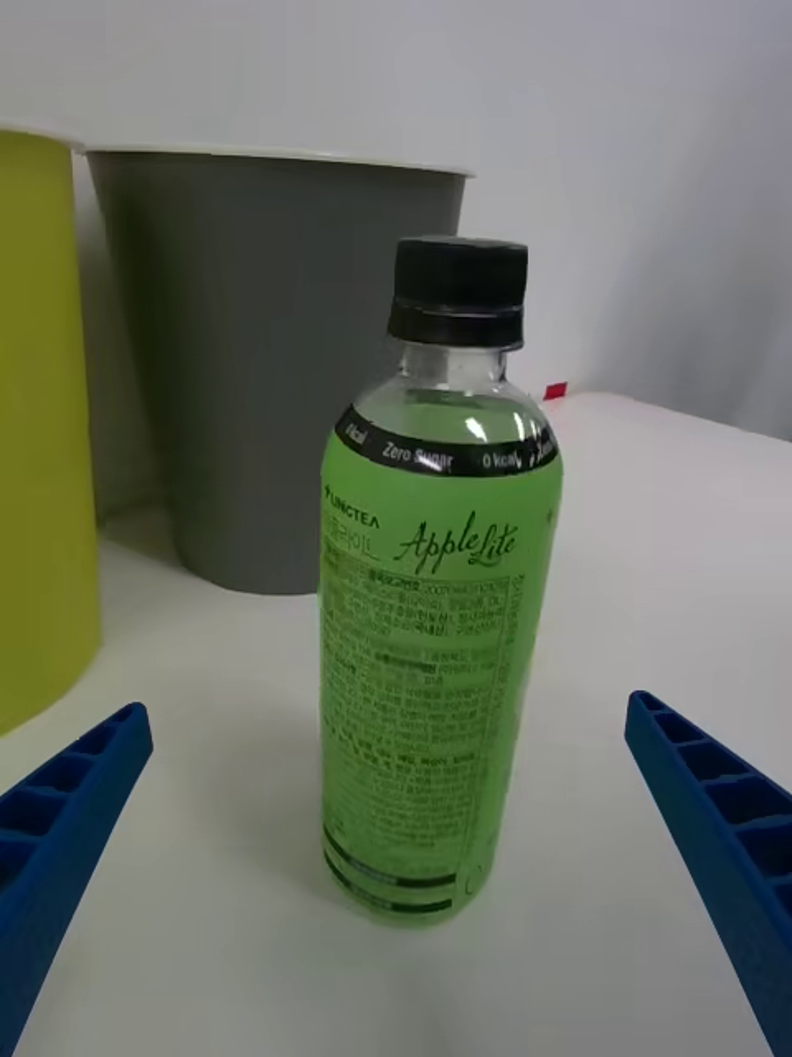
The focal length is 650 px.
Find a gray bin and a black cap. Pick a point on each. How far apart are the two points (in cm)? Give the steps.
Gray bin: pixel (246, 317), depth ≈ 30.4 cm
Black cap: pixel (436, 288), depth ≈ 13.8 cm
Difference across the image ≈ 9.2 cm
Depth difference = 30.4 - 13.8 = 16.6 cm
Total distance = √(difference across the image² + depth difference²) = √(9.2² + 16.6²) = 19.0 cm
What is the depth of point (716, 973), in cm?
20.2
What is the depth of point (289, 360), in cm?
31.5
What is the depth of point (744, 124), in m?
0.765
